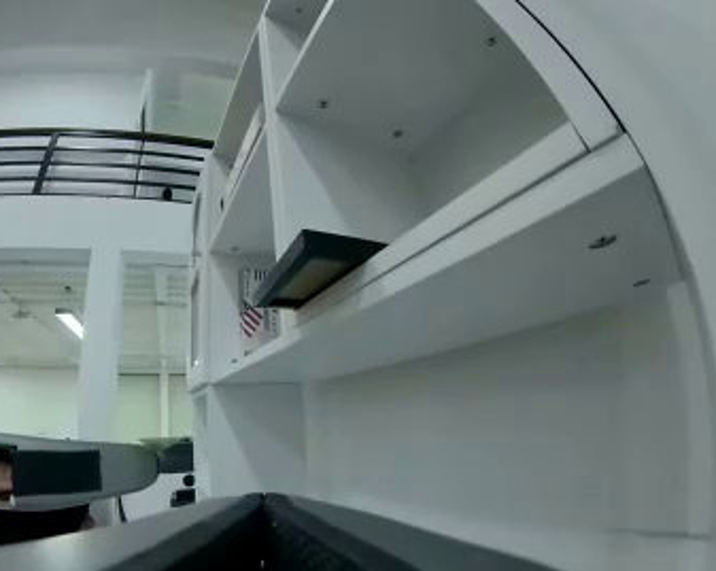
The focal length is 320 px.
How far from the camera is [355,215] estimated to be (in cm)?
41.4

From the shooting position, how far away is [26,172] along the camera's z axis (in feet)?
6.244

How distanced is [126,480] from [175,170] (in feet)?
10.844

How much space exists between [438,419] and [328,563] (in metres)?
0.459

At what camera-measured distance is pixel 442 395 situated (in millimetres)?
483

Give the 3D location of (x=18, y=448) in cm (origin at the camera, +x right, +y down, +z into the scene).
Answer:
(-12.9, 6.1, 6.9)

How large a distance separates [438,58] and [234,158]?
664 mm

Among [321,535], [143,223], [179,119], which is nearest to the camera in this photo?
[321,535]

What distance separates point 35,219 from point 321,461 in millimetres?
2673

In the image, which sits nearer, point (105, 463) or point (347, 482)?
point (105, 463)

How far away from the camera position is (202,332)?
64.9 cm

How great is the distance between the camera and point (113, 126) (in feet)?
9.008

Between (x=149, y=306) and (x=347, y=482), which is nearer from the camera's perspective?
(x=347, y=482)

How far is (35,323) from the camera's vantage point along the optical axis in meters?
2.771

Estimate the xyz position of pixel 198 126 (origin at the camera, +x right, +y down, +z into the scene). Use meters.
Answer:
(-1.755, -1.963, 3.363)

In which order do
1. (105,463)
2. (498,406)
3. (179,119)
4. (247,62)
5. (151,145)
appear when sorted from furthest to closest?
(179,119) > (151,145) > (247,62) > (498,406) > (105,463)

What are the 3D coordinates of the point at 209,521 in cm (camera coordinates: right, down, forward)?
(-3.9, 6.8, 7.0)

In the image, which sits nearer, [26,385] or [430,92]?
[430,92]

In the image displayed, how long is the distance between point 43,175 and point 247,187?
9.809 feet

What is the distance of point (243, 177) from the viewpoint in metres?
0.518

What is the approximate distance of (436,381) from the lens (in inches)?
19.60

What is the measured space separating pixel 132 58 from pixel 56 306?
3.247 m

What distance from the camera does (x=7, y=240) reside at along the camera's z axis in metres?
1.486
